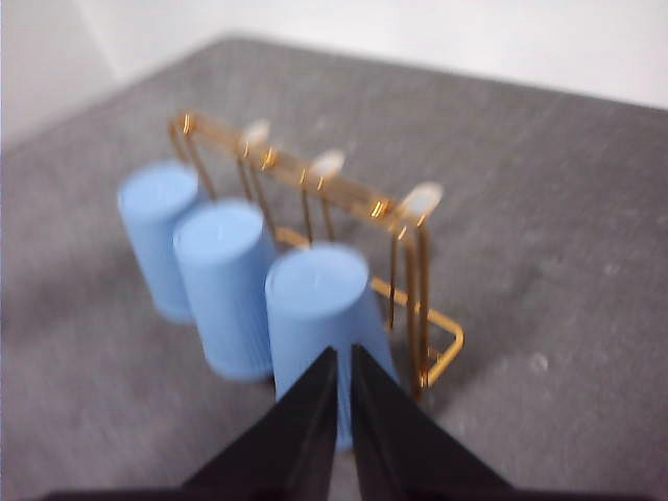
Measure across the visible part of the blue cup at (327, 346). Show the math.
Physical size: about 6.6 cm
Endpoints: (273, 360), (384, 333)
Size in pixels = sqrt((384 - 273)^2 + (360 - 333)^2) = 114 px
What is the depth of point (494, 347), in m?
0.372
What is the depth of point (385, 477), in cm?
7.6
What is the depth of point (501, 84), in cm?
65.5
